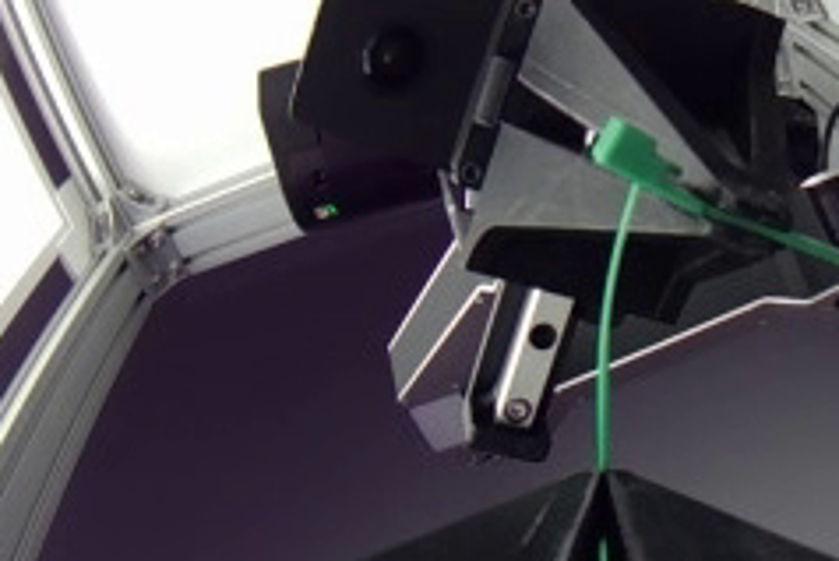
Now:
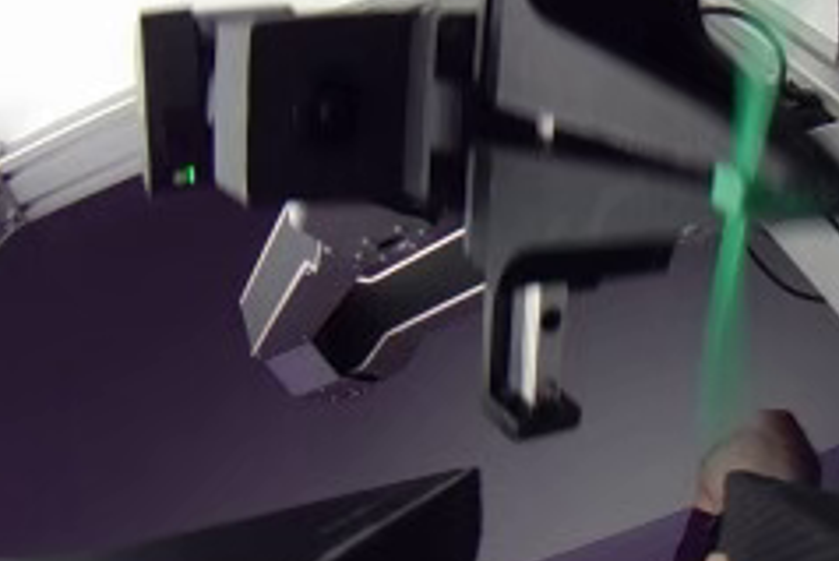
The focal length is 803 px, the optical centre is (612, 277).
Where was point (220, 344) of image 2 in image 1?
[368, 396]
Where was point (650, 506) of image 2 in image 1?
out of view
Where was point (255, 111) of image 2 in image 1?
moved
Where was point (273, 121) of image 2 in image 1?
moved
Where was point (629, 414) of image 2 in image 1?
[774, 487]
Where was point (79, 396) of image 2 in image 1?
[222, 446]
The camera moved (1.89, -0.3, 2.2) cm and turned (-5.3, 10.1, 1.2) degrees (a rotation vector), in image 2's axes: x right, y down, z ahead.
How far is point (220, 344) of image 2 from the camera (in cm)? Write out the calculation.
Match in image 1: (368, 396)
Lens distortion: too large to triangulate
Estimated depth ≈ 160.1 cm
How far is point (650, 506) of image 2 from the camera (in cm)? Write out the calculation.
Match in image 1: out of view, so can't triangulate
Estimated depth ≈ 142.1 cm
